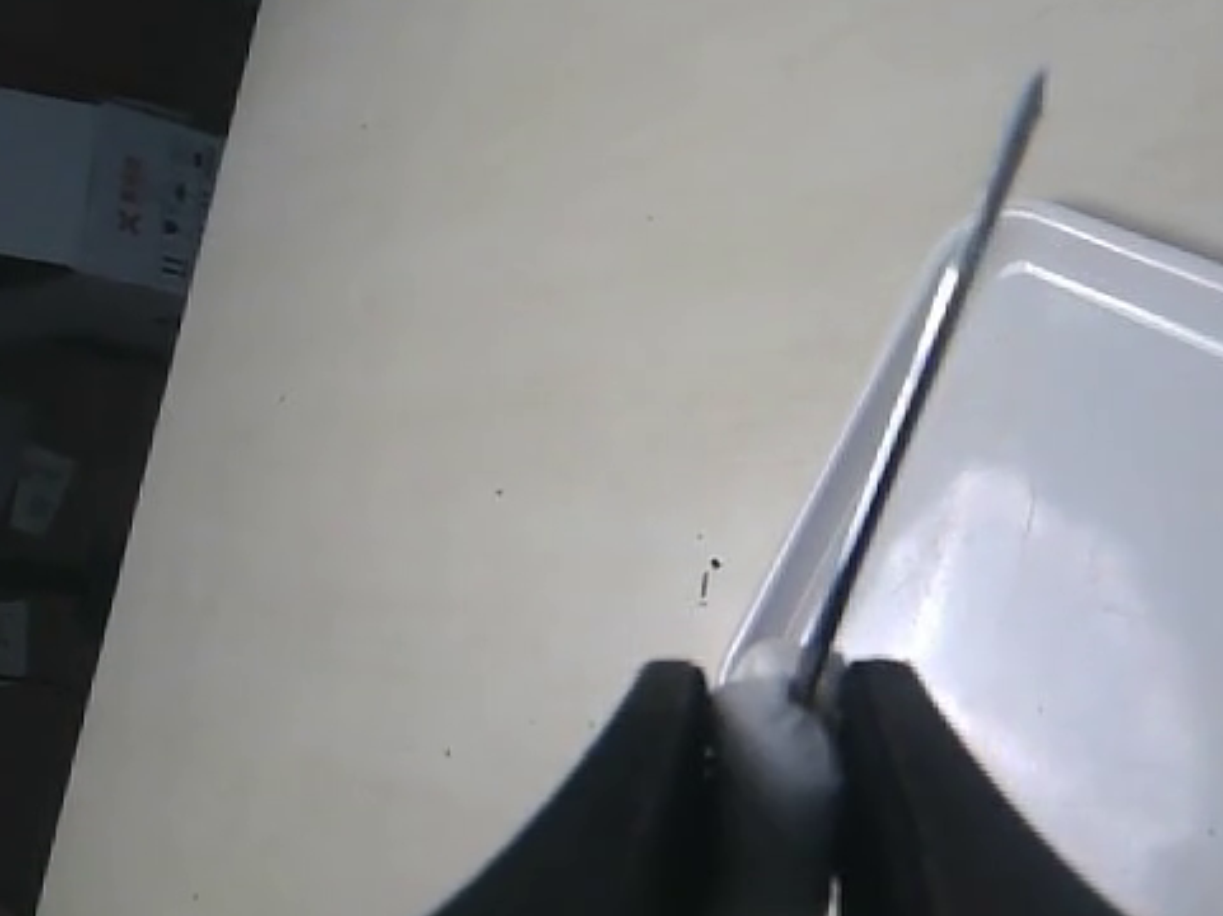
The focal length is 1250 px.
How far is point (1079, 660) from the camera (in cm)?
31.5
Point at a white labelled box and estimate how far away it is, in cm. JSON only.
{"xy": [90, 194], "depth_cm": 137.4}
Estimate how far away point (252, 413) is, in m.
0.72
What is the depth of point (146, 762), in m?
0.70
